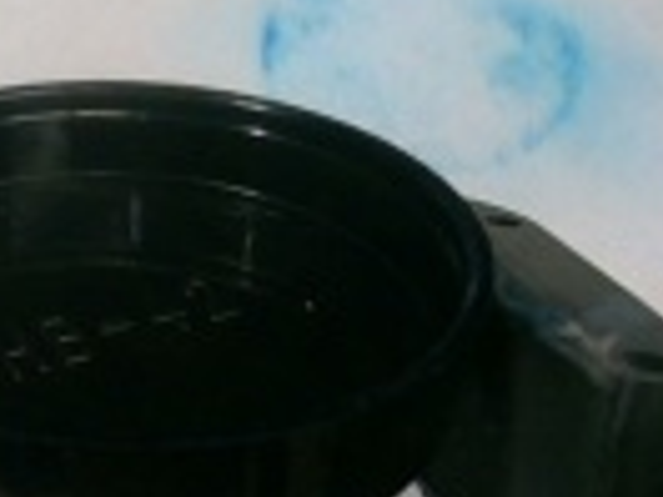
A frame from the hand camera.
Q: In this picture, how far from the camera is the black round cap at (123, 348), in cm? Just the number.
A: 9.9
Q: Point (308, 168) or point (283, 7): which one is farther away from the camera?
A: point (283, 7)
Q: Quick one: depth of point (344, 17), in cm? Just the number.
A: 17.5
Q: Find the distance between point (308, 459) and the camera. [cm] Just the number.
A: 7.4
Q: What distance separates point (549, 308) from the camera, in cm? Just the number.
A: 9.1
